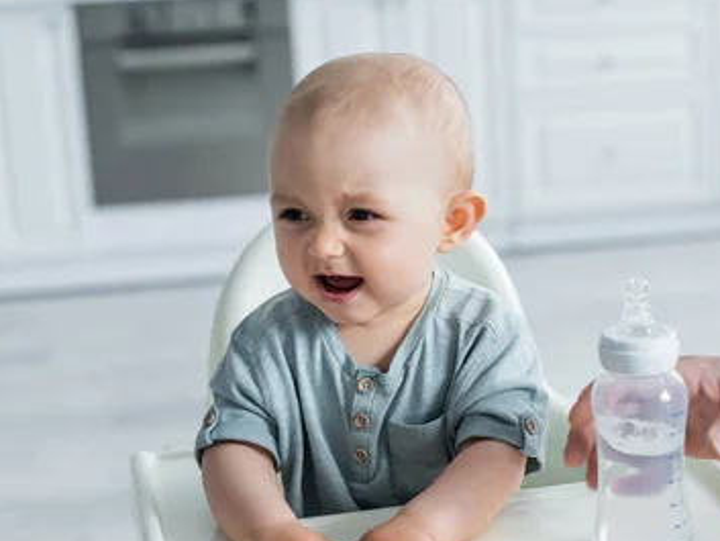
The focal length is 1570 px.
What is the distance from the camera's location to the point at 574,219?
15.4 ft

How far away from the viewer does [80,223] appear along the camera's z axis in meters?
4.47

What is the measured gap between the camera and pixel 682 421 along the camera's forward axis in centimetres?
103

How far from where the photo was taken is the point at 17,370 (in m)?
3.74

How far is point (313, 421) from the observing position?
1207 mm

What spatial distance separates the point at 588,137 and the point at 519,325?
3453 mm

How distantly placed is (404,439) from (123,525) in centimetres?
163

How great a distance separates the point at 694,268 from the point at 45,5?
192 centimetres

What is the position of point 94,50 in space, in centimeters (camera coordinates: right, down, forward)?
(-73, -61, 438)

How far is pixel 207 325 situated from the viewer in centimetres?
404

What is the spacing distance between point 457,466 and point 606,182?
3603mm

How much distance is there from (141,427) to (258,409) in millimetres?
2081

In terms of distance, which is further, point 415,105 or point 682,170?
point 682,170

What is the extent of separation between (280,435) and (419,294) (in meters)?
0.15

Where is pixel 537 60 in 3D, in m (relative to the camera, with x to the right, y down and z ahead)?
(0.52, -0.61, 4.59)

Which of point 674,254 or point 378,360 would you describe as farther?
point 674,254

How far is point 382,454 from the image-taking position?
1.22 metres

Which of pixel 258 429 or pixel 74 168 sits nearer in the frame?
pixel 258 429

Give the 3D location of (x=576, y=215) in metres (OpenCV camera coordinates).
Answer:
(0.65, -0.16, 4.67)

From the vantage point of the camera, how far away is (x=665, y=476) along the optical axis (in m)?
1.03

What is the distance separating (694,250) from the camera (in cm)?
455
